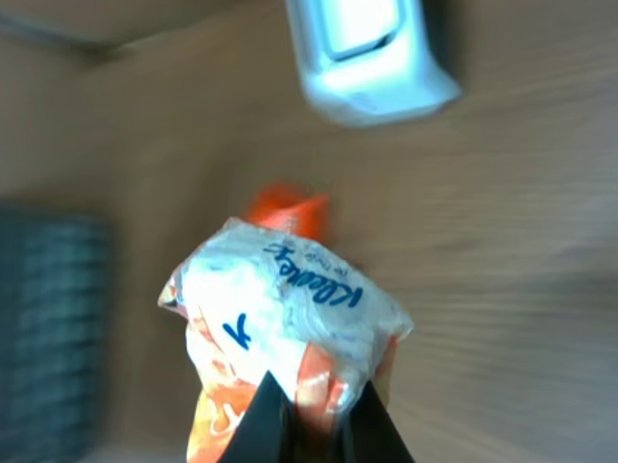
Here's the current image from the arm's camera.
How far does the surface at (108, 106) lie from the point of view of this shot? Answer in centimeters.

About 67.3 cm from the camera.

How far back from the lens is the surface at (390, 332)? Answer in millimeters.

It's about 92 mm away.

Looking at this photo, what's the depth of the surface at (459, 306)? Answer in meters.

It's roughly 0.315 m from the lens.

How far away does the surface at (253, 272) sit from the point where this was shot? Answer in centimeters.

I'd say 9.9 cm.

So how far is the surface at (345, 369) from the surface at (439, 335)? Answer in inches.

10.2 in

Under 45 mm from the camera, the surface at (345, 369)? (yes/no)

no

